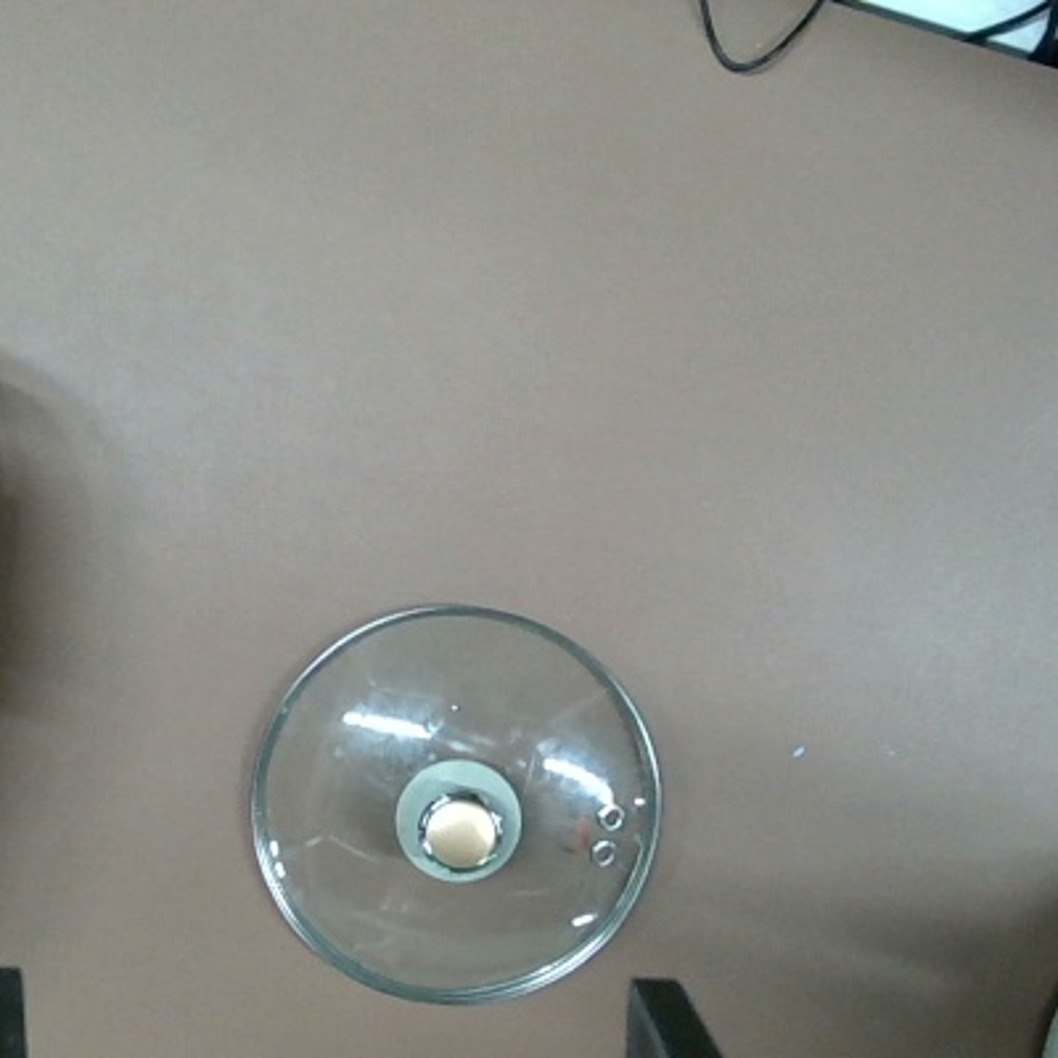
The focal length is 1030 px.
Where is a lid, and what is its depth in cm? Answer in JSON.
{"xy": [456, 773], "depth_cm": 58.1}
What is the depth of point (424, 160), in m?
0.582
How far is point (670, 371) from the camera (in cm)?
59.0
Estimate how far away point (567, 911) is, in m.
0.617
